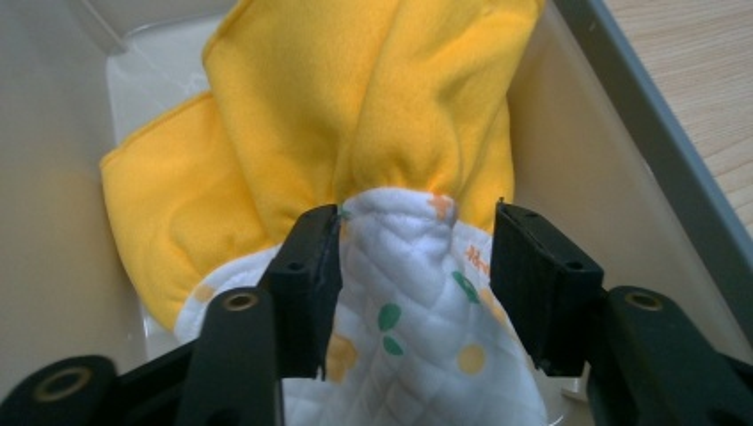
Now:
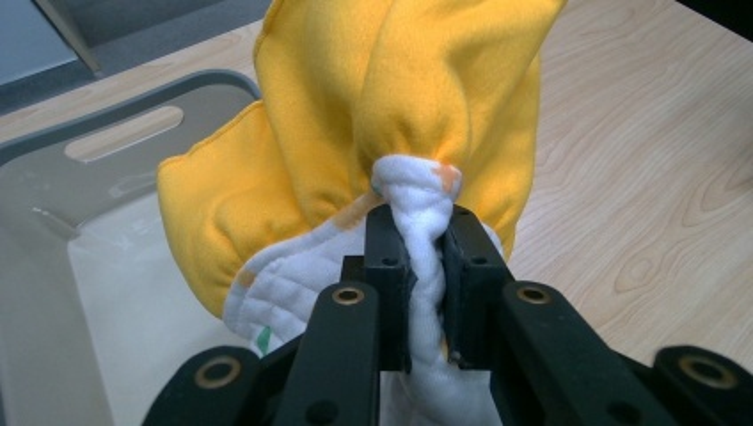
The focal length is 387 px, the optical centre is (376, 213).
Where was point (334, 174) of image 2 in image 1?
moved
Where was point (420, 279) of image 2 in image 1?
moved
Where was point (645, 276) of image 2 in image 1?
out of view
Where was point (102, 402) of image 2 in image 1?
[132, 317]
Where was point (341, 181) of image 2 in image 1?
moved
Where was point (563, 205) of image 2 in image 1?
out of view
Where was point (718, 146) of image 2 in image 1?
out of view
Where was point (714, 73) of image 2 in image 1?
out of view
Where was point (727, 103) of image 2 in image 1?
out of view
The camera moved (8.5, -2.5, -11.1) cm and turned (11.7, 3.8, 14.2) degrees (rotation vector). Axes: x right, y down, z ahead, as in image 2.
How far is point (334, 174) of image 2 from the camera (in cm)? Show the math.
Same point in image 1: it moved, so can't triangulate
Estimated depth ≈ 11.8 cm
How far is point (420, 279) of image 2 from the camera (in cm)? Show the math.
Same point in image 1: it moved, so can't triangulate
Estimated depth ≈ 8.3 cm
